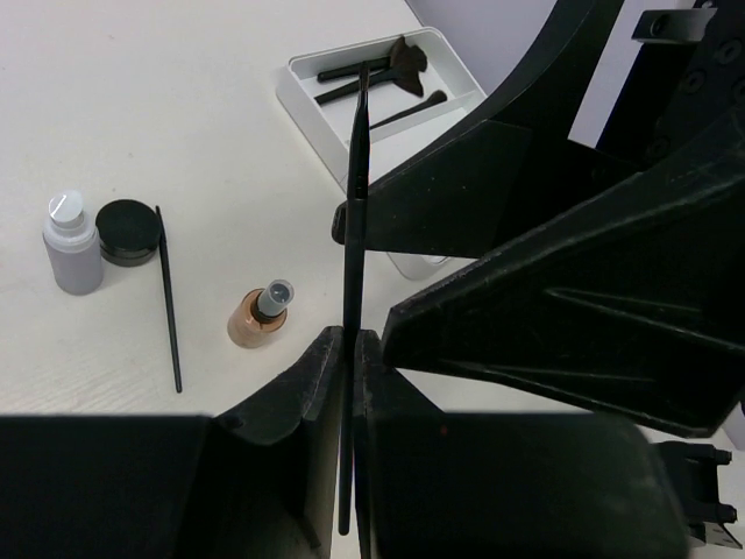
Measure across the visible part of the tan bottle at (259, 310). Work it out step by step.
Real span ≈ 3.4 cm
Edge pixels: (245, 296), (278, 328)
Apparent span = √((278 − 245)² + (328 − 296)²) = 46 px
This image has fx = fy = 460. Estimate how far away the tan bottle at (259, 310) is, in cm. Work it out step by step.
Depth = focal length × real span / apparent span = 460 × 3.4 / 46 = 34.0 cm
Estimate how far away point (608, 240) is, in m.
0.09
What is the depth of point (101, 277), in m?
0.34
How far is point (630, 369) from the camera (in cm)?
10.6
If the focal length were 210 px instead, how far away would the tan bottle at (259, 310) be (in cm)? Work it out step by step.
Depth = focal length × real span / apparent span = 210 × 3.4 / 46 = 15.5 cm
